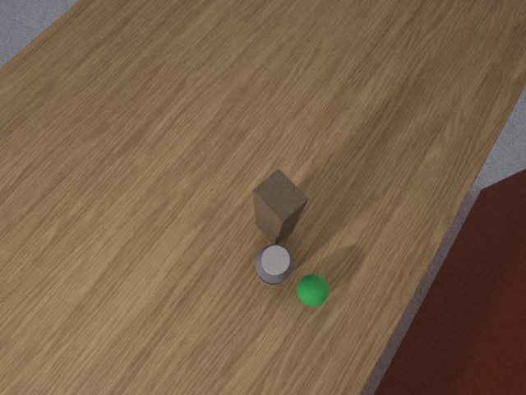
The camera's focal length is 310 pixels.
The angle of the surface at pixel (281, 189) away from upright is 90 deg.
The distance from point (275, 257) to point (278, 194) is 69 millimeters.
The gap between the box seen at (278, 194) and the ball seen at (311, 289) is 58 millimeters.
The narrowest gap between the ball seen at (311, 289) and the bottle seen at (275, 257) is 19 millimeters.
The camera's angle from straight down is 17 deg.
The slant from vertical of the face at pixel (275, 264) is 90 deg.
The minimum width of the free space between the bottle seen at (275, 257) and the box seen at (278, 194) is 10 millimeters.
